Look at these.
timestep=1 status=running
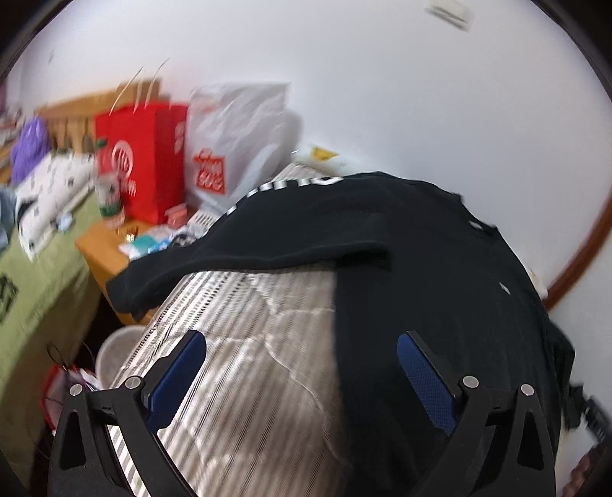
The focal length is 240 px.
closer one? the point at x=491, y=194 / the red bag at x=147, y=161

the red bag at x=147, y=161

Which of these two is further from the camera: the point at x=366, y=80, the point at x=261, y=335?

the point at x=366, y=80

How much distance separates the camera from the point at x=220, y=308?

21.0 cm

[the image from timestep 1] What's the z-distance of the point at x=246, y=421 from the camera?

14.8 cm

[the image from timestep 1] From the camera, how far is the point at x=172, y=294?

21.1 cm

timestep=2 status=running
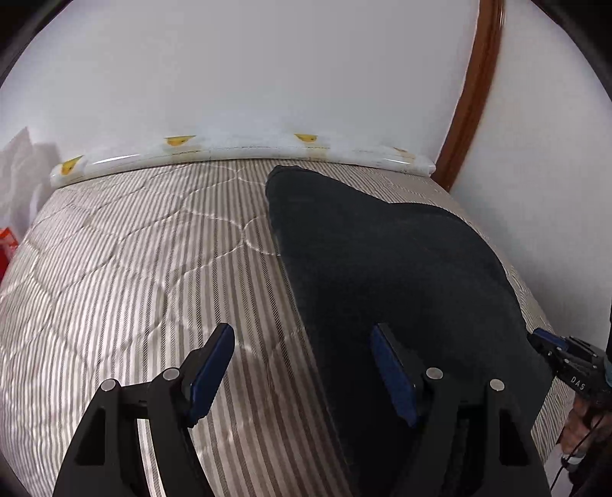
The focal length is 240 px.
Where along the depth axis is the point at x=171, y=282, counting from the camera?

18.9 cm

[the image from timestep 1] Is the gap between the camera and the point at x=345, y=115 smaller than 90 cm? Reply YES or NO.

YES

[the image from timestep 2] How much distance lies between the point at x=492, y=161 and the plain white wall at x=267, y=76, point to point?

58.3 cm

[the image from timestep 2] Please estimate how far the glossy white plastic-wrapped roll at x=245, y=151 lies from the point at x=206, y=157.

6.9 cm

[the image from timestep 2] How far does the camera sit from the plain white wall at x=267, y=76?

34.4 cm

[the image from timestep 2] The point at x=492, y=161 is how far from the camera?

42.8 cm

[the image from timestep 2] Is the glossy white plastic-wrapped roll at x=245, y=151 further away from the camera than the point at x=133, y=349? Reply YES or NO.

YES

